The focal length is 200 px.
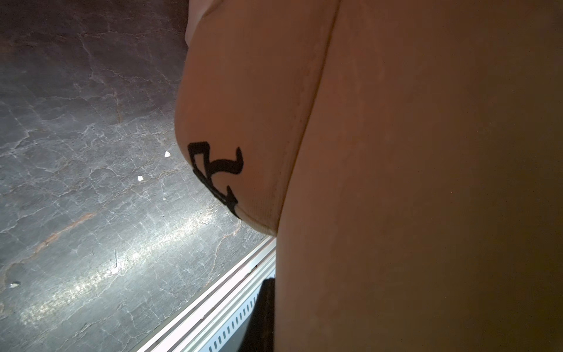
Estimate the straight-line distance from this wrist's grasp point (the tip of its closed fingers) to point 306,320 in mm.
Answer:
42

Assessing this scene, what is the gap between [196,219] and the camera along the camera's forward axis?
0.345 m

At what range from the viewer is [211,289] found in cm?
37.4

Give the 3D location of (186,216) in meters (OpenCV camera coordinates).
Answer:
(-0.156, 0.065, 0.330)

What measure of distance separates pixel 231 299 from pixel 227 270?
61 mm

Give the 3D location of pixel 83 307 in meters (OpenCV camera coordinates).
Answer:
(-0.235, 0.149, 0.237)

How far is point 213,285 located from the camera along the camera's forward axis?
377 millimetres

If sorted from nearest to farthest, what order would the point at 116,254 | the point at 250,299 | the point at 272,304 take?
the point at 272,304 → the point at 116,254 → the point at 250,299

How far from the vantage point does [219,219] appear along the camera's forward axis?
0.382 meters

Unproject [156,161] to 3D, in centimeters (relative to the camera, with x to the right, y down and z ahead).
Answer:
(-18.1, -1.8, 29.2)

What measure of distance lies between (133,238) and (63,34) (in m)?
0.235

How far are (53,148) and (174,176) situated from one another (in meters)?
0.129

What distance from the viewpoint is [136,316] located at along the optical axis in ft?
0.918

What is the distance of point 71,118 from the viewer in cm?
22.2

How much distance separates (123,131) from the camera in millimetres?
259

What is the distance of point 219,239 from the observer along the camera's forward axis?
15.14 inches

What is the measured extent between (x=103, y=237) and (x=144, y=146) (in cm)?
11.9

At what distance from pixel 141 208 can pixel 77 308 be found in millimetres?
121

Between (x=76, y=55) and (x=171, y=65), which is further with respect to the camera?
(x=171, y=65)

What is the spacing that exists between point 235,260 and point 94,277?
0.225 meters

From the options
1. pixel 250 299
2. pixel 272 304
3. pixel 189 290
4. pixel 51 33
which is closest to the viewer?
pixel 272 304

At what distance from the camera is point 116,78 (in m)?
0.252

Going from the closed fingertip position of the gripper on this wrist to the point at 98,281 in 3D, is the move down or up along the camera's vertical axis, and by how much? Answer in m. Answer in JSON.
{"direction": "down", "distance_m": 0.075}

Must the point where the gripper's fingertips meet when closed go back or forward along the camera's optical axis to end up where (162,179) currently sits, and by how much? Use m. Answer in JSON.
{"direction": "forward", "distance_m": 0.203}

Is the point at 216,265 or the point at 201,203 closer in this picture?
the point at 201,203

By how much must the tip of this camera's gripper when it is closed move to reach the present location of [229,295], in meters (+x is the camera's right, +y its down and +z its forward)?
(-0.103, 0.183, 0.312)

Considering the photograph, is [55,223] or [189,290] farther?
[189,290]
